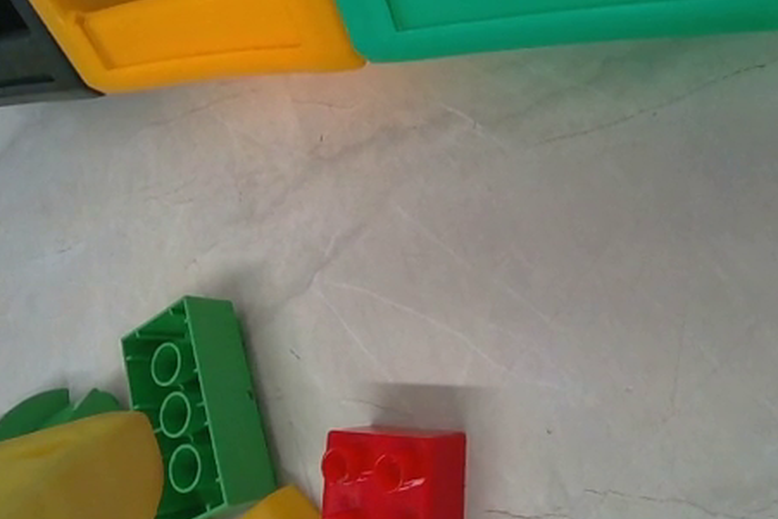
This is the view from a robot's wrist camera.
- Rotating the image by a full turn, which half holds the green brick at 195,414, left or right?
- Left
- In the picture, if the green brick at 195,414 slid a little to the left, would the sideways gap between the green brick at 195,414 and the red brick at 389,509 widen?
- Yes
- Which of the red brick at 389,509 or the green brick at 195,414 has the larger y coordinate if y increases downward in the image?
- The red brick
